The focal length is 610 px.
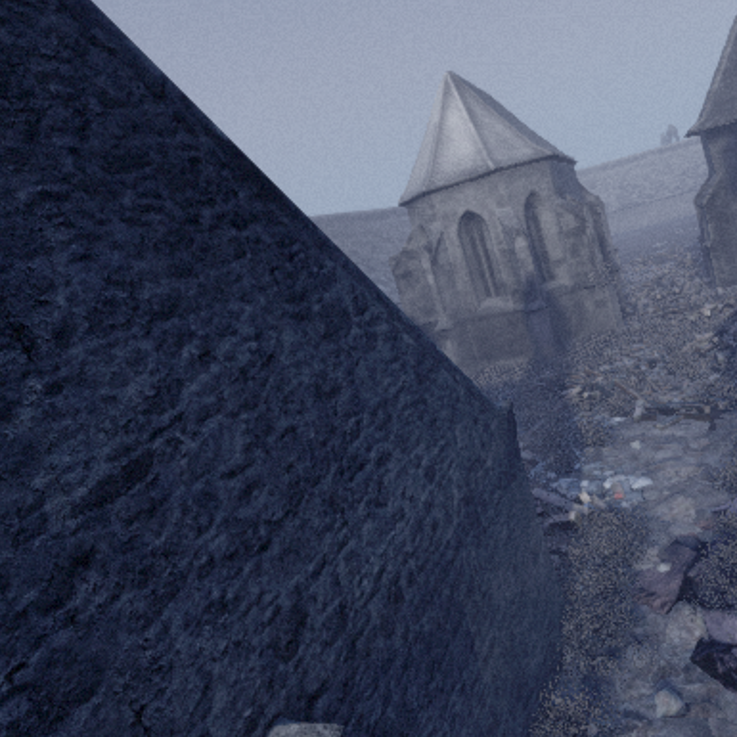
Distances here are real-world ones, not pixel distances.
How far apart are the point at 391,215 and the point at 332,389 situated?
46.7m

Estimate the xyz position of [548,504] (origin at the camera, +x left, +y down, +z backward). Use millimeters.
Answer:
(-3419, 2458, -11669)

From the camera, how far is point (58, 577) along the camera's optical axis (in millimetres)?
3071

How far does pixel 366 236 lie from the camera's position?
4090 cm

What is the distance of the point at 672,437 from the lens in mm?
13576

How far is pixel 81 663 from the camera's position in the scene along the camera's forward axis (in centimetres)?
313

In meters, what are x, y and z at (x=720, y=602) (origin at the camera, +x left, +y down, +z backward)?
(-4.59, 2.97, -8.01)

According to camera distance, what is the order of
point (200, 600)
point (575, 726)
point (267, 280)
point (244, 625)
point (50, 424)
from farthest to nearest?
point (575, 726) → point (267, 280) → point (244, 625) → point (200, 600) → point (50, 424)

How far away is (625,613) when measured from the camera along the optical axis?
845 cm

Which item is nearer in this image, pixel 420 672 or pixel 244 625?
pixel 244 625

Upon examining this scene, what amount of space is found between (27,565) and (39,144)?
1988 millimetres

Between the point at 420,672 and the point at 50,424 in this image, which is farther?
the point at 420,672

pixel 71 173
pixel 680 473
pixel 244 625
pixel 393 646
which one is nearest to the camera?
pixel 71 173

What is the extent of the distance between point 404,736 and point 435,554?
4.68ft

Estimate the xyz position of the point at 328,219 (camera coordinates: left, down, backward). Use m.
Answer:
(2.59, -10.28, -40.76)

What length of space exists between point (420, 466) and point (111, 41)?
4.31 m

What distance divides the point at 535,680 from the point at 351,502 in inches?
165

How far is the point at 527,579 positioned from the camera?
8.02 m

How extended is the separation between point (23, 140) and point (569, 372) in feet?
58.6

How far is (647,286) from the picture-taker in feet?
97.4

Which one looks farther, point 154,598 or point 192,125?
point 192,125

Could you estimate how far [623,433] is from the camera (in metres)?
14.7

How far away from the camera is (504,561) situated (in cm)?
753
